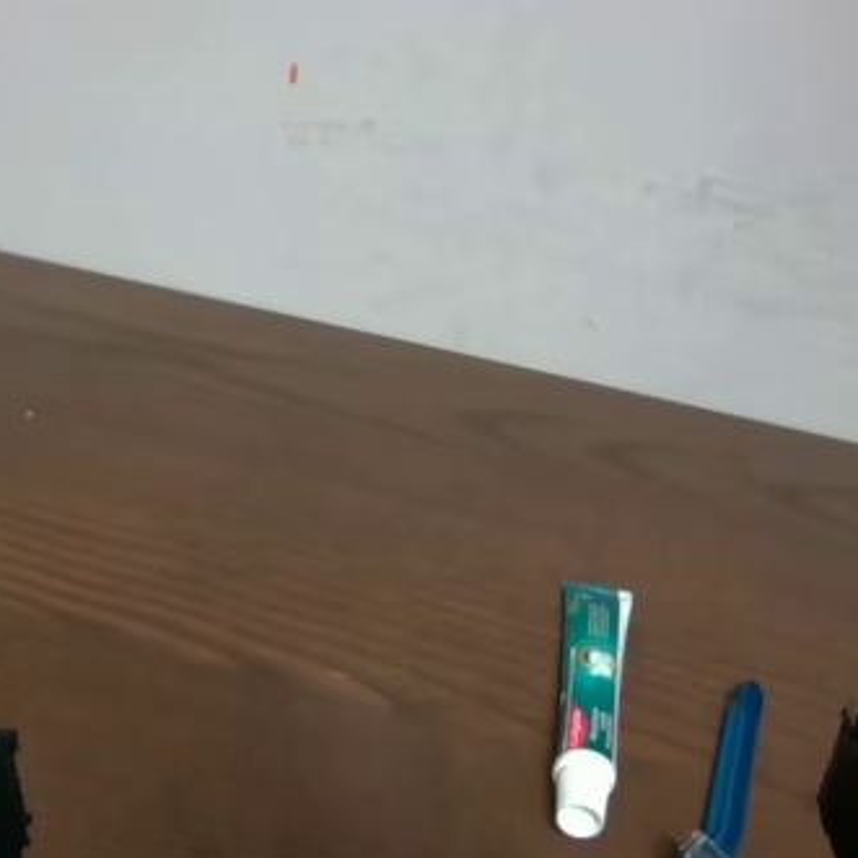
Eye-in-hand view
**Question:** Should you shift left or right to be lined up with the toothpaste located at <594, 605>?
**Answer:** Right.

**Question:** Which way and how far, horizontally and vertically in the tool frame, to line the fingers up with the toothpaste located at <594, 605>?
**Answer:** Right 8 centimeters; down 15 centimeters.

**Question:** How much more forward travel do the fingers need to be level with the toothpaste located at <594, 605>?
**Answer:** 24 centimeters.

